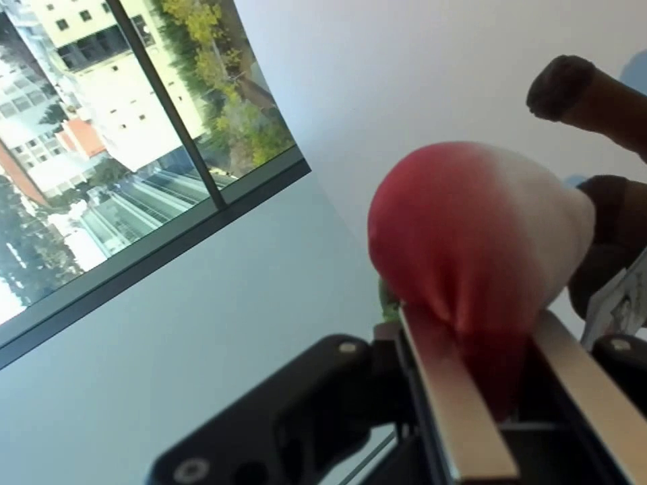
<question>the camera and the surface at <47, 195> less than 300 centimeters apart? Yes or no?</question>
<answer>yes</answer>
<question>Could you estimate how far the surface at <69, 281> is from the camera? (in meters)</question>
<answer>approximately 1.907 meters</answer>
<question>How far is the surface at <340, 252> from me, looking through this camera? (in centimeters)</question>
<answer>approximately 205.1 centimeters</answer>
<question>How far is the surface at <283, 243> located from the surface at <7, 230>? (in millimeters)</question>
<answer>approximately 979 millimeters</answer>
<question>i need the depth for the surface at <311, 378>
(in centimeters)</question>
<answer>approximately 10.4 centimeters</answer>
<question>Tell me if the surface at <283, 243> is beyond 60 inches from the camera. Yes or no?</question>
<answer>yes</answer>
